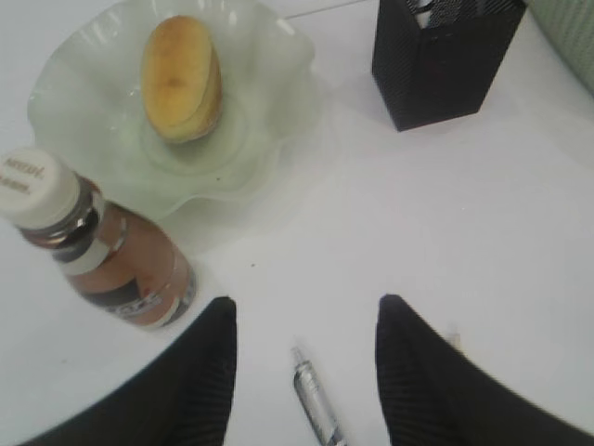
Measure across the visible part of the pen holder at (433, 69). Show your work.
Actual size ≈ 10.2 cm
Edges: (372, 65), (498, 65)
Size in the image = 498 − 372 = 126 px
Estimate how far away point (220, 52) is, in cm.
39.7
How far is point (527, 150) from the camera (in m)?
0.365
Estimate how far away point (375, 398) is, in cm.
28.9
